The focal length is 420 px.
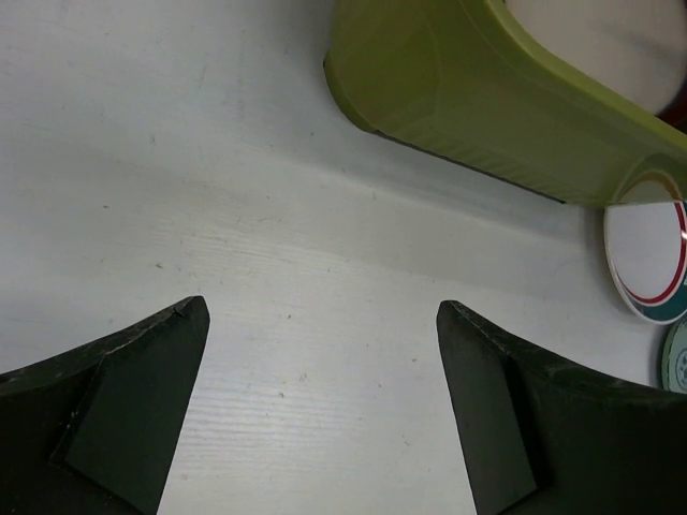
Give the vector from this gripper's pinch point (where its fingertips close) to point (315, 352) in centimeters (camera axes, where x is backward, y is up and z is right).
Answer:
(-16.3, -5.0, -1.0)

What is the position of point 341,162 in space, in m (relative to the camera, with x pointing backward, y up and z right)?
(-0.329, 0.077, 0.005)

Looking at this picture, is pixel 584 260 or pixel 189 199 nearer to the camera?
pixel 189 199

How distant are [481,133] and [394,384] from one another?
7.93 inches

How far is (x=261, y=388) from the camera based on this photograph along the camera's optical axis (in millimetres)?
294

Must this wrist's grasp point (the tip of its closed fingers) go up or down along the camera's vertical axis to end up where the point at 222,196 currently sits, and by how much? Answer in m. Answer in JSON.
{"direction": "up", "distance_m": 0.061}

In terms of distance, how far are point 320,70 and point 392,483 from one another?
332 mm

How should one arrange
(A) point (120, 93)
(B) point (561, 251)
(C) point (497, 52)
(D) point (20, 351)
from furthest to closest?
1. (B) point (561, 251)
2. (A) point (120, 93)
3. (D) point (20, 351)
4. (C) point (497, 52)

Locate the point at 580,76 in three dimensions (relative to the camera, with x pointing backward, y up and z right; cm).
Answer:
(-19.7, 8.8, 11.6)

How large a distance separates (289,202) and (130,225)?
107 mm

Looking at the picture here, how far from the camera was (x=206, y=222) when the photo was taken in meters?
0.282

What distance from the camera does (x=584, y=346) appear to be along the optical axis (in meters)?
0.448

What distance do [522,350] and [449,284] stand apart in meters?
0.282

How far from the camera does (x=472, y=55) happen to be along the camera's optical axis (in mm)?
201

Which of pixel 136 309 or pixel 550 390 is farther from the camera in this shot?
pixel 136 309

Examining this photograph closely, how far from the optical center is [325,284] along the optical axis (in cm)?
31.9

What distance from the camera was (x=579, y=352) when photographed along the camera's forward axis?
443mm

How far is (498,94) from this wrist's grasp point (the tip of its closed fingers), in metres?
0.160

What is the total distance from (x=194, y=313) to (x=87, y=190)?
16.6 cm

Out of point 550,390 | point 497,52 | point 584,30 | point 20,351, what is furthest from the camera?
point 584,30

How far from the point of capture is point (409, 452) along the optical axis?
34.5 cm

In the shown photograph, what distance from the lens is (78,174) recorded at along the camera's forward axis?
9.87 inches

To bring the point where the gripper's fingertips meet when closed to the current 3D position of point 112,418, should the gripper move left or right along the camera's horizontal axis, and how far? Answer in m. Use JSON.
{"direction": "left", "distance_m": 0.042}

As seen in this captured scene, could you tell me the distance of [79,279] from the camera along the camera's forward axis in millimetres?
249

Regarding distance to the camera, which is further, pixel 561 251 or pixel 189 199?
pixel 561 251

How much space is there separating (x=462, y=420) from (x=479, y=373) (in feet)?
0.074

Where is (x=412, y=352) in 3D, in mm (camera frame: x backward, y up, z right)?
(-350, -75, 64)
